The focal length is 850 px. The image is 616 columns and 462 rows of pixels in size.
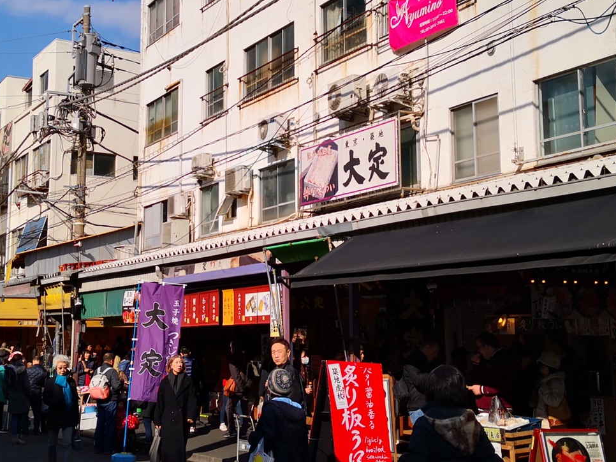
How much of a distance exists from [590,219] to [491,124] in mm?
4097

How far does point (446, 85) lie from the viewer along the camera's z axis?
15.0 meters

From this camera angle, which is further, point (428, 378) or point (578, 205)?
point (578, 205)

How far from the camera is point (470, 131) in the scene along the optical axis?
1457cm

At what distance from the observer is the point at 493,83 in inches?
555

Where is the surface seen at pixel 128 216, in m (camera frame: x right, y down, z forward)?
(-7.58, -0.64, 35.70)

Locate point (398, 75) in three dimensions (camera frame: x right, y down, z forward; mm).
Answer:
(1694, -2932, 16001)

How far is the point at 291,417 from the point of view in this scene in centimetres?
782

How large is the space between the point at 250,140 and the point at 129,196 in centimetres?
1660

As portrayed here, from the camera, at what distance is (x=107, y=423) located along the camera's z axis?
15891 millimetres

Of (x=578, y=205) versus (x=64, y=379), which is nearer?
(x=578, y=205)

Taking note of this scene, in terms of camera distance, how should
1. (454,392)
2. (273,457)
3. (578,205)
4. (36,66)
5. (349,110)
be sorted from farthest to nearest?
(36,66) > (349,110) > (578,205) > (273,457) > (454,392)

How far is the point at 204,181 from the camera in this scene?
22499 millimetres

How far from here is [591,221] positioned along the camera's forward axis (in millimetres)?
10296

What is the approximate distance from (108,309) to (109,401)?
789cm

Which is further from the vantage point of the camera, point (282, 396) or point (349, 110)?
point (349, 110)

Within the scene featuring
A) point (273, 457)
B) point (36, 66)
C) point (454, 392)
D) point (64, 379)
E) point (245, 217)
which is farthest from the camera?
point (36, 66)

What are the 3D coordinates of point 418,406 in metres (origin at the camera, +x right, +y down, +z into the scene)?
(1.29, 2.04, 10.30)

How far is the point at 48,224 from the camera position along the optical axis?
3615cm

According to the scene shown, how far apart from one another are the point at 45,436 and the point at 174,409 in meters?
7.08

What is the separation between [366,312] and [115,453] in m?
5.35

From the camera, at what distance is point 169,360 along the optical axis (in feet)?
47.0

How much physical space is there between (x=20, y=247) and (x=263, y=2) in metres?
21.6
